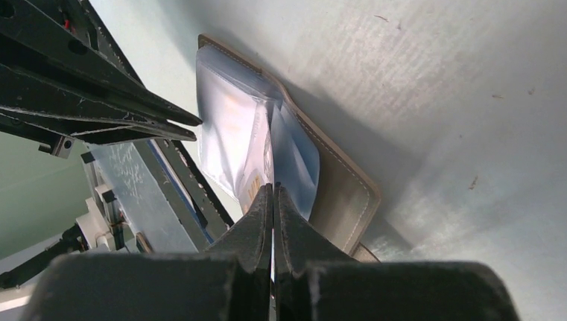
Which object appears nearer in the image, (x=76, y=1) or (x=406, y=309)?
(x=406, y=309)

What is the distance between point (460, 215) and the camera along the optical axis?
128 millimetres

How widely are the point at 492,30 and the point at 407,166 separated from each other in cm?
5.9

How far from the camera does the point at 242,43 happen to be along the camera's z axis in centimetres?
18.8

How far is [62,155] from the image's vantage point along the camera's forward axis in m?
0.22

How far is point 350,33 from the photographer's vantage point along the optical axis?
132 mm

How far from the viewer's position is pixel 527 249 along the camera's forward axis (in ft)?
0.37

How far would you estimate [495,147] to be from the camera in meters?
0.11

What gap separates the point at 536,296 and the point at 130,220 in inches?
29.83

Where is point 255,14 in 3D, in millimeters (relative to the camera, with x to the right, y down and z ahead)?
(-15, -78, 170)

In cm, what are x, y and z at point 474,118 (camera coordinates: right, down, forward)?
(6.5, -1.5, 11.0)

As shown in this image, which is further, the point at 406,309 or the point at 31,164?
the point at 31,164

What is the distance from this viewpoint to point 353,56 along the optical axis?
136 millimetres

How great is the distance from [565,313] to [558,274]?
0.050ft

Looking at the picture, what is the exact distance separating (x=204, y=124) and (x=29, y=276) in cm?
98.5

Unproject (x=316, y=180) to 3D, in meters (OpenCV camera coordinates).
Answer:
(0.016, 0.010, 0.155)

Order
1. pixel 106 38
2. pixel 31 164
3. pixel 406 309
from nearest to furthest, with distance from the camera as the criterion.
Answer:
pixel 406 309 < pixel 106 38 < pixel 31 164

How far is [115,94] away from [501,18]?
0.19 meters

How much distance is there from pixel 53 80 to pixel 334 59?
0.15m

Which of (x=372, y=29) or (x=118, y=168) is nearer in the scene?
(x=372, y=29)

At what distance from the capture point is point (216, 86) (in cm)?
18.8

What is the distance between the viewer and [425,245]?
146 mm

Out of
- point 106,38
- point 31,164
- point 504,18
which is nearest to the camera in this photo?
point 504,18
